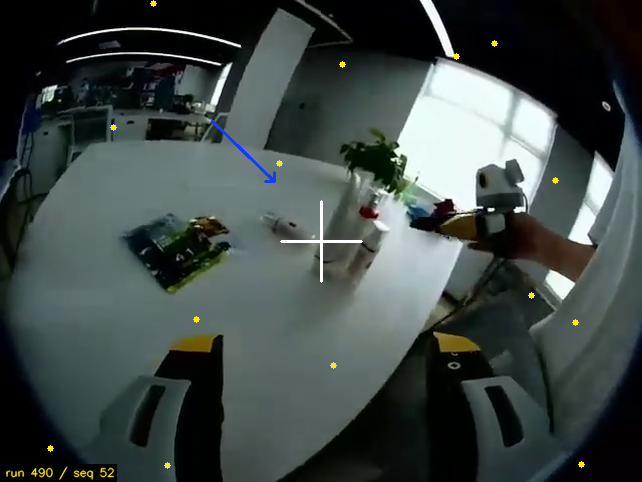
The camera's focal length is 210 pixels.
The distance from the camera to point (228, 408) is 13 centimetres.
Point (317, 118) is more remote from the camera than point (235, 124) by 61 centimetres.
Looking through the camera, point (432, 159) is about 217 centimetres away.
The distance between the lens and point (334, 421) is 16 centimetres.
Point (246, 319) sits 23 centimetres from the camera.
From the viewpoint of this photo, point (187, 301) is 21 centimetres away.
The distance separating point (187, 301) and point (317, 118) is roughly 336 centimetres.
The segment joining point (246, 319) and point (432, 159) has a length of 260 centimetres.
